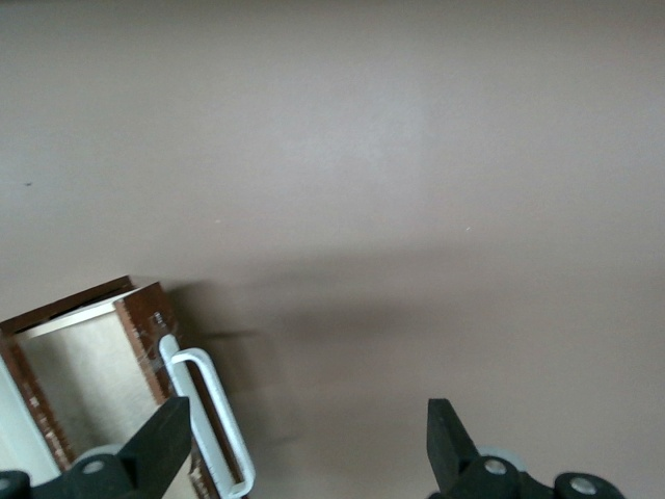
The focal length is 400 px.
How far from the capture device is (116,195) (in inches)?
21.30

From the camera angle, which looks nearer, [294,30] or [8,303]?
[294,30]

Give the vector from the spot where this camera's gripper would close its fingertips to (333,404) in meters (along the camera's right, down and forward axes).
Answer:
(0.008, 0.164, 0.419)

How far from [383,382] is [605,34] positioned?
52.2 cm

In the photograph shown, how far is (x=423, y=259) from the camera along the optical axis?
540 mm

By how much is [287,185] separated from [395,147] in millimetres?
148

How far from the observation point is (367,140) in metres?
0.52

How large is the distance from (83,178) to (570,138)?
63.8 cm

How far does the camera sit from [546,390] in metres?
0.57

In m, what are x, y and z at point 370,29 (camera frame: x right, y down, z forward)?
(0.042, -0.277, 0.492)

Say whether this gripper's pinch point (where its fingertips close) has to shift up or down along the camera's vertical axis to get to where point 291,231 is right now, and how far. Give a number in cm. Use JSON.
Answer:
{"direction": "up", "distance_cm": 8.5}

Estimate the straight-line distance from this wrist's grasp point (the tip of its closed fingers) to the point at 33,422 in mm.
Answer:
344

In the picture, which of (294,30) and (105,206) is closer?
(294,30)

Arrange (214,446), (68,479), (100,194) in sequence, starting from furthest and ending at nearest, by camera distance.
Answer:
1. (100,194)
2. (214,446)
3. (68,479)

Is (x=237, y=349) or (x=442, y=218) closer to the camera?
(x=442, y=218)

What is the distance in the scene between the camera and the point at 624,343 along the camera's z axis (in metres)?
0.55

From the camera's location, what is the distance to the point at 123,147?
529mm

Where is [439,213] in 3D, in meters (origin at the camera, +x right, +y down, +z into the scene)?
(0.135, -0.055, 0.528)

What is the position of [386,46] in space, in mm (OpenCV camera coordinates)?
(62, -258, 495)

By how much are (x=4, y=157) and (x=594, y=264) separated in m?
0.80

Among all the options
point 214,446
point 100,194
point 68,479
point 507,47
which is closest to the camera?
point 68,479

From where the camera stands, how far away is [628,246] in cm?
52.6

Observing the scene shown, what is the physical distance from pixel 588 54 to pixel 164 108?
0.53m

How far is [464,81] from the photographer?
0.50m

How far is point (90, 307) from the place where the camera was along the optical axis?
406 mm

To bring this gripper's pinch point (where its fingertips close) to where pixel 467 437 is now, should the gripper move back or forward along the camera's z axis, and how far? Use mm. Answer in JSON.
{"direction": "back", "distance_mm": 44}

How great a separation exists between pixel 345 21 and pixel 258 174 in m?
0.22
